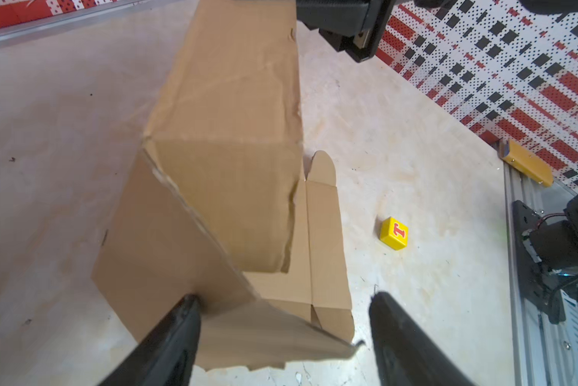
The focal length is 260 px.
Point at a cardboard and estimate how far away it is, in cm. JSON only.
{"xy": [224, 132], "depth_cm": 7.6}
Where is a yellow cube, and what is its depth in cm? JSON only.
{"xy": [393, 232], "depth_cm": 34.1}
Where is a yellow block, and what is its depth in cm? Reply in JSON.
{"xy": [512, 152], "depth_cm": 59.2}
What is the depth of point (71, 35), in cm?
33.8
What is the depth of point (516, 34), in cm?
54.3
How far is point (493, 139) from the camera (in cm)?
67.5
